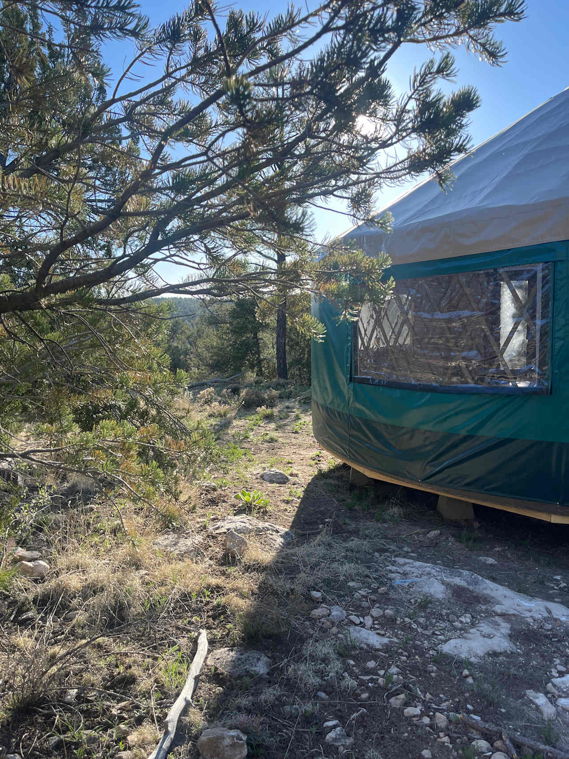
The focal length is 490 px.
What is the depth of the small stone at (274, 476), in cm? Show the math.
Opposite edges: (259, 475), (290, 478)
Real size ≈ 30.2 cm
Apparent size = √((290 - 259)² + (478 - 475)²) = 31 px
Depth = focal length × real size / apparent size = 490 × 30.2 / 31 = 477.4 cm
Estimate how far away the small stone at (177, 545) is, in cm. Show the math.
Opposite edges: (151, 544), (201, 548)
Real size ≈ 32.7 cm
Apparent size = √((201 - 151)² + (548 - 544)²) = 50 px
Depth = focal length × real size / apparent size = 490 × 32.7 / 50 = 320.5 cm
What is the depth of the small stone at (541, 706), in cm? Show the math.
Opposite edges: (530, 690), (554, 719)
Real size ≈ 14.5 cm
Apparent size = √((554 - 530)² + (719 - 690)²) = 38 px
Depth = focal length × real size / apparent size = 490 × 14.5 / 38 = 187.0 cm
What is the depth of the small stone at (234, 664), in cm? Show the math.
Opposite edges: (205, 662), (271, 662)
Real size ≈ 29.0 cm
Apparent size = 271 - 205 = 66 px
Depth = focal length × real size / apparent size = 490 × 29.0 / 66 = 215.3 cm
